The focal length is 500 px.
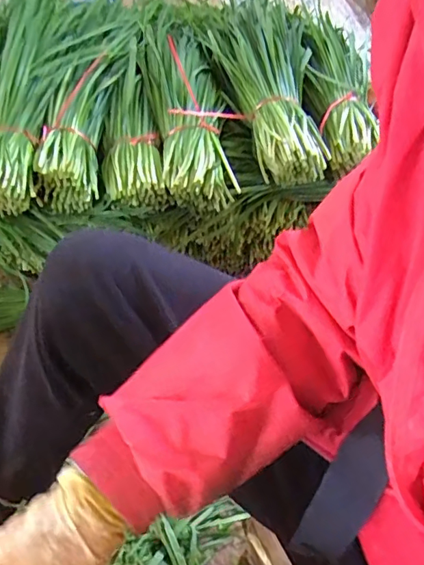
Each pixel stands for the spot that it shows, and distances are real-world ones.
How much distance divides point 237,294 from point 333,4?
953 millimetres

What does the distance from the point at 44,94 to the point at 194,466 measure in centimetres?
60.7

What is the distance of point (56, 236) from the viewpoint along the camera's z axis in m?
0.74

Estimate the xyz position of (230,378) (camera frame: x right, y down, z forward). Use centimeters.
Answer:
(1.1, 6.1, 31.8)

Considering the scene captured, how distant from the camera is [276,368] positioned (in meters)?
0.32

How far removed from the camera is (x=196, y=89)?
0.76 meters

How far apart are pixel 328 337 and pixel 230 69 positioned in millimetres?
586

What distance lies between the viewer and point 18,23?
0.75 m

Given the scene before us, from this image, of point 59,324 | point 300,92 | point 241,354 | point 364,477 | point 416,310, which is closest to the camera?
point 416,310

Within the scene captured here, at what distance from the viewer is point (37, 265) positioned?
0.77m

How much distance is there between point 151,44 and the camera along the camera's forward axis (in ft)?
2.66

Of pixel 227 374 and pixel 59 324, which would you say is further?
pixel 59 324

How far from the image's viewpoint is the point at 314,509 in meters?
0.31

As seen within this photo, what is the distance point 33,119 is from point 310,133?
389mm

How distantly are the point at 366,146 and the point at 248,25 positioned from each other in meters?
0.31

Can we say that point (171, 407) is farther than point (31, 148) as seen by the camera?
No

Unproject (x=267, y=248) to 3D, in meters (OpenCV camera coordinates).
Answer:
(0.085, -0.052, 0.775)

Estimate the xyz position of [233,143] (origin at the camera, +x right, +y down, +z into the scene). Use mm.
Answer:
(33, -213, 771)

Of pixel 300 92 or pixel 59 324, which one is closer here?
pixel 59 324

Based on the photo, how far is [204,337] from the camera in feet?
1.17

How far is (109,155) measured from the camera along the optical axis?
0.72 meters

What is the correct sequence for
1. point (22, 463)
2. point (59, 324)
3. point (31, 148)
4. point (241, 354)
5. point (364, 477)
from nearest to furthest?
point (364, 477) < point (241, 354) < point (59, 324) < point (22, 463) < point (31, 148)

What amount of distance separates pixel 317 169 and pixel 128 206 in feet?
0.92
